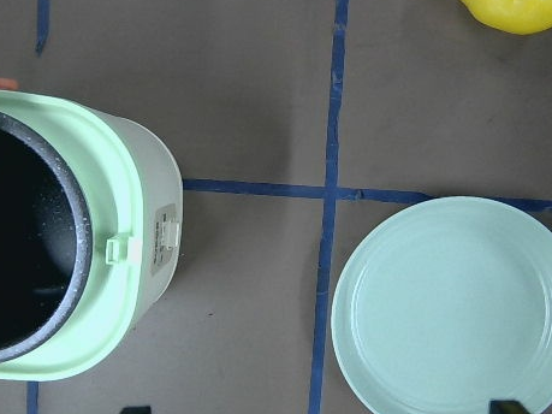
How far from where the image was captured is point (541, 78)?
17.75 inches

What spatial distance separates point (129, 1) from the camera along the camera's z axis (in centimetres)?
46.0

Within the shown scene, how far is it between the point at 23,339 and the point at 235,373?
22.5 cm

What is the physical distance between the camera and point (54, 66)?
46.8 cm

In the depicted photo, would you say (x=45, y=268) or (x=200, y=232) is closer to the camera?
(x=45, y=268)

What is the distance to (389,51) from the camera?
455 mm

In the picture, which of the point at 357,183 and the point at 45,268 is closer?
the point at 45,268

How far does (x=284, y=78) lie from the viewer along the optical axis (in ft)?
1.510

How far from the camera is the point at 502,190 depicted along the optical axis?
1.509 feet

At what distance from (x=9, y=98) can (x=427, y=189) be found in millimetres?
317

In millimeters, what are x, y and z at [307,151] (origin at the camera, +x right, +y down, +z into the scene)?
(26, -46, 464)

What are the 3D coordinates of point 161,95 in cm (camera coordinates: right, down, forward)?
(-9.5, -9.2, 46.6)

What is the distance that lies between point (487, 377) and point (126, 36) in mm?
412

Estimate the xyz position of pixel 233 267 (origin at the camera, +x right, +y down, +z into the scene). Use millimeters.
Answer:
(-36, 52, 476)

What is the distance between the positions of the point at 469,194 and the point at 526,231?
0.171 ft

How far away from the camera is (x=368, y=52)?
1.494 ft

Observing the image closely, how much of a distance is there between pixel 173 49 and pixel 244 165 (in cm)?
11.1

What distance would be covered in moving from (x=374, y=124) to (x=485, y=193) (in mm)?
107

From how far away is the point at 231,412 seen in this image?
487 mm

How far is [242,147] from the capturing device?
46.6 centimetres
